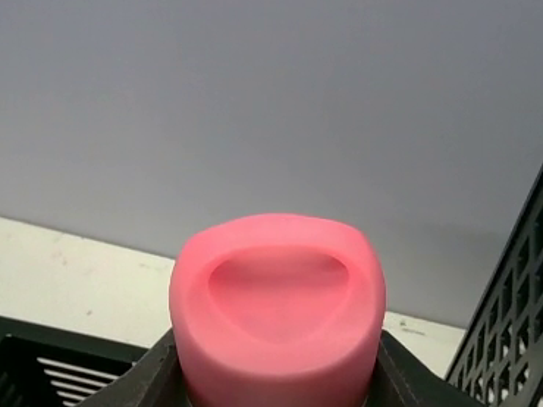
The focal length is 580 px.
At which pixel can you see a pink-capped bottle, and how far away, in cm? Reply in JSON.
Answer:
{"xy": [276, 306], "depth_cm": 11.0}

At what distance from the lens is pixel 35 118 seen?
0.442 metres

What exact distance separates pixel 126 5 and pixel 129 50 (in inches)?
1.18

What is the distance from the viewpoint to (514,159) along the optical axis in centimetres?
34.4

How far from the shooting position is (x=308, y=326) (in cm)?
10.6

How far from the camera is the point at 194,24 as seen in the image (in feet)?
1.149

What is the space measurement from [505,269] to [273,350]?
18.6 centimetres

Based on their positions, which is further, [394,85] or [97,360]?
[394,85]

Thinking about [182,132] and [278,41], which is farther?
[182,132]

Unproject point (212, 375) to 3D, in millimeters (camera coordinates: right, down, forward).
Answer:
(-11, 32, 104)

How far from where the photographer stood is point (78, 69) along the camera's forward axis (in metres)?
0.399

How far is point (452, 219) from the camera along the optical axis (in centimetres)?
38.6

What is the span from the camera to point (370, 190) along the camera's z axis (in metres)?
0.391

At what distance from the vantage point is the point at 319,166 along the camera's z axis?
1.286 ft

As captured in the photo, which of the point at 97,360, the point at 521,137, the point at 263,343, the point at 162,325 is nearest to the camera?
the point at 263,343

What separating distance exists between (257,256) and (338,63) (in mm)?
244

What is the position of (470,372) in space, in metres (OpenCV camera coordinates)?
(0.098, 0.083, 0.275)

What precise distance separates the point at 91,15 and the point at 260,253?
0.301m
